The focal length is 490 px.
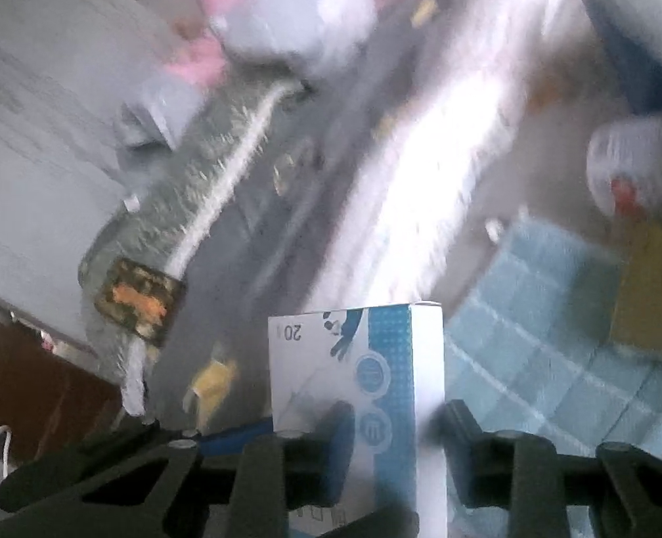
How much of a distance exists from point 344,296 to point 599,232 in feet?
0.50

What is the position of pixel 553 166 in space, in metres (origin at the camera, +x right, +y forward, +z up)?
(0.143, 0.293, 0.069)

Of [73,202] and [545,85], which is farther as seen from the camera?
[73,202]

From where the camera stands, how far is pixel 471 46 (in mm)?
332

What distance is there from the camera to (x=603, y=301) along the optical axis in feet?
0.72

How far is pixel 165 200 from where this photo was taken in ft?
2.05

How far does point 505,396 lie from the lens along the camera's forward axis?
0.773 feet

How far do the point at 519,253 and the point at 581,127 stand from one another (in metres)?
0.10

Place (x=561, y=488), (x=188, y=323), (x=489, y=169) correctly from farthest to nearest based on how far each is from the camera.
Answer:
(x=188, y=323) > (x=489, y=169) > (x=561, y=488)

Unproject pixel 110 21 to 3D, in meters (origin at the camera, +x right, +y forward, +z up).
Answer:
(-1.311, 2.373, 1.427)

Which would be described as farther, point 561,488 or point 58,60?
point 58,60

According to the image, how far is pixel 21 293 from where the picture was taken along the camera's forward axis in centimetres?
224.6

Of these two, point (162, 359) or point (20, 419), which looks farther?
point (20, 419)

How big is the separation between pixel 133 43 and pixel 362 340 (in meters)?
2.91

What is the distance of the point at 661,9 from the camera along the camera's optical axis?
180 mm

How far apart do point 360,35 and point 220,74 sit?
1.536 ft

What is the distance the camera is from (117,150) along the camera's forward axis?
3.620ft

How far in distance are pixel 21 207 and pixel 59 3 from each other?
117.8cm

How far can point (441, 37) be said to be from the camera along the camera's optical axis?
15.37 inches

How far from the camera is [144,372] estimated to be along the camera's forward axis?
1.750 ft

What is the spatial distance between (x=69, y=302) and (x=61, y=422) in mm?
642

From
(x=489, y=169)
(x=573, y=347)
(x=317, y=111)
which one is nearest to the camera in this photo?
(x=573, y=347)

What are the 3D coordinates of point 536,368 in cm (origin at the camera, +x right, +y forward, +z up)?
(10.4, 23.0, -5.0)
